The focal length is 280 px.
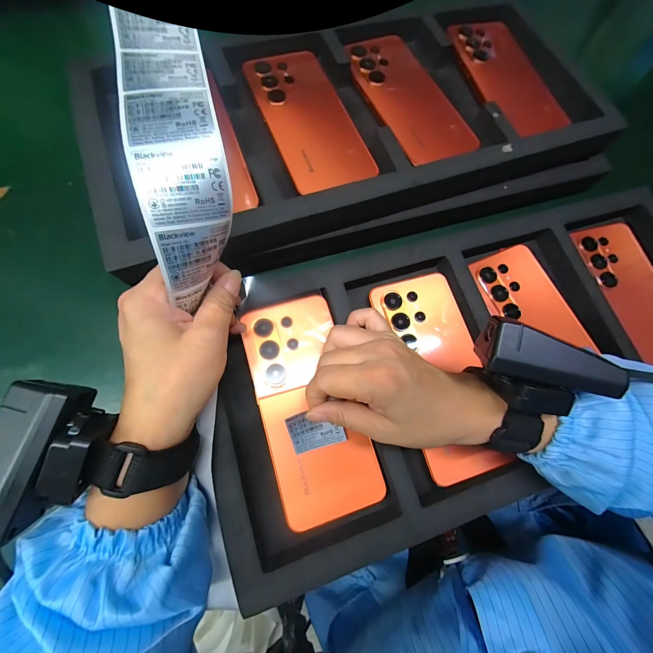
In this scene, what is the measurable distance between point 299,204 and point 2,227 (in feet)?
0.96

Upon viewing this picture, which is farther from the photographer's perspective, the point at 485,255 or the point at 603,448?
the point at 485,255

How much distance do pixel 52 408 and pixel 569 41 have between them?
1.98 metres

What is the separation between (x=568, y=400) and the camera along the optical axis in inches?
6.29

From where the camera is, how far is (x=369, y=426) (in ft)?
0.60

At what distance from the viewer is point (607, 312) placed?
25.3 cm

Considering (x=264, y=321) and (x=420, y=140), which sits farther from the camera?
(x=420, y=140)

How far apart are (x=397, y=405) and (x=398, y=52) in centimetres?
36.4

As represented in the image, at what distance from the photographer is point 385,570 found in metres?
0.29

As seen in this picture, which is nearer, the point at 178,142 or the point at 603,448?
the point at 178,142

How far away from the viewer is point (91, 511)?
0.489ft

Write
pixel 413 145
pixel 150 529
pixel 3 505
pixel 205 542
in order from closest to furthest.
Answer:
1. pixel 3 505
2. pixel 150 529
3. pixel 205 542
4. pixel 413 145

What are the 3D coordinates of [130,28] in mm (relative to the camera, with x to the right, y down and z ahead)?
(-110, -167, 156)

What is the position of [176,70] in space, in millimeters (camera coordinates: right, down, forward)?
(-82, -139, 151)

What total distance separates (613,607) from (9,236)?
1.745 ft

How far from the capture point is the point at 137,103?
0.14 meters

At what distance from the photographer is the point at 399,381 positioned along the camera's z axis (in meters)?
0.17

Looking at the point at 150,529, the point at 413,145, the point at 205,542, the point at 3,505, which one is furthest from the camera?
the point at 413,145

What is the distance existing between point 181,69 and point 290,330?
6.86 inches

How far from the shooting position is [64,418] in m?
0.14

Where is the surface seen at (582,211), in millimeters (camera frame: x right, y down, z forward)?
(256, -115, 278)

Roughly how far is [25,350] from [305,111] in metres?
0.33

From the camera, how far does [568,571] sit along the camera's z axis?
17.7 centimetres
